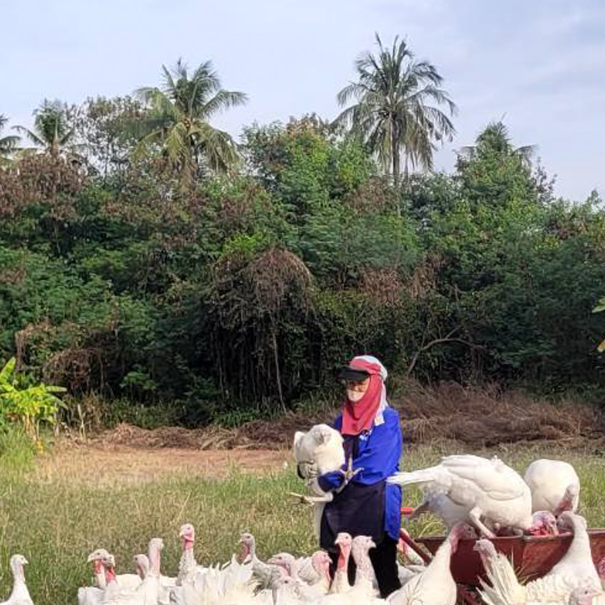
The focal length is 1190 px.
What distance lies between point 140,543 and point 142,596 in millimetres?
2369

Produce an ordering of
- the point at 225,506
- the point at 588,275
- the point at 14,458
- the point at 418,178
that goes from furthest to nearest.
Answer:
the point at 418,178 > the point at 588,275 > the point at 14,458 > the point at 225,506

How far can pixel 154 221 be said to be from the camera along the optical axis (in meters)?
27.1

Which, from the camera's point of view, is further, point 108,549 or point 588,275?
point 588,275

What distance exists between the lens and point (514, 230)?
1024 inches

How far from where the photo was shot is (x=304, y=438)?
750cm

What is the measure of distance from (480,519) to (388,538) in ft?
3.09

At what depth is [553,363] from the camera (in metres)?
24.1

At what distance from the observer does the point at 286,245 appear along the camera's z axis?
25.0m

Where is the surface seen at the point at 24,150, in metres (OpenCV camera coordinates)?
(-7.03, -3.84, 29.92)

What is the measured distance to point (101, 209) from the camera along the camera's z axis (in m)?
28.0

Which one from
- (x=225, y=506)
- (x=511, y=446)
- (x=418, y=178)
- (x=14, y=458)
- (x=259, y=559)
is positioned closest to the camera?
(x=259, y=559)

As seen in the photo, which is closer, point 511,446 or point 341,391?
point 511,446

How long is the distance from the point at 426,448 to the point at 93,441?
272 inches

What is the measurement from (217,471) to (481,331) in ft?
31.8

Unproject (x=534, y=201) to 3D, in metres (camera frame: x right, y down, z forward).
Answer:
(5.45, -2.36, 28.82)

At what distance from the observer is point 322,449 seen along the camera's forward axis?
7373 mm

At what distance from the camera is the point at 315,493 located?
7.51 metres

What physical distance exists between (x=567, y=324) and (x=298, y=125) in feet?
32.2

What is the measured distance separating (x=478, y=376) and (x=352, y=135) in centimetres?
1188

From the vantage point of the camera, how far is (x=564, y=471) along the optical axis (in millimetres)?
7466

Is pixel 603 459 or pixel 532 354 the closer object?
pixel 603 459

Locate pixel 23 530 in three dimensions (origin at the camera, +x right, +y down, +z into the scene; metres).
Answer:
(-2.25, 1.84, 9.38)
